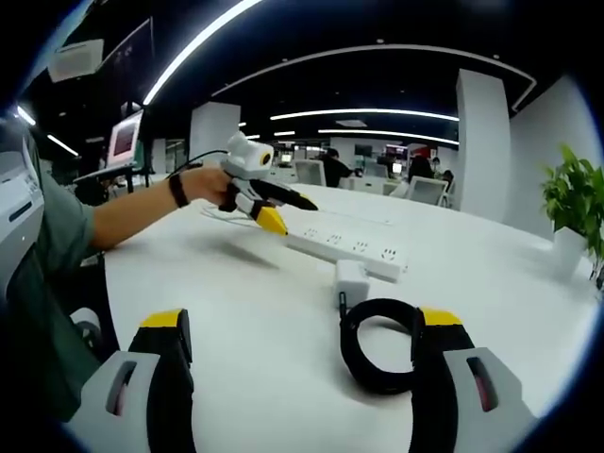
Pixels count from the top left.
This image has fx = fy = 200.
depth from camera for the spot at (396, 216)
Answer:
around 0.617 m
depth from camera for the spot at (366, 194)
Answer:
around 1.006 m
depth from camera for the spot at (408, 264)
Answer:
around 0.309 m
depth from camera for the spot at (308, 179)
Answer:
around 2.470 m
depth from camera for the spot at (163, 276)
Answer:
around 0.237 m
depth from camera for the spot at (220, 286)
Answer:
around 0.238 m
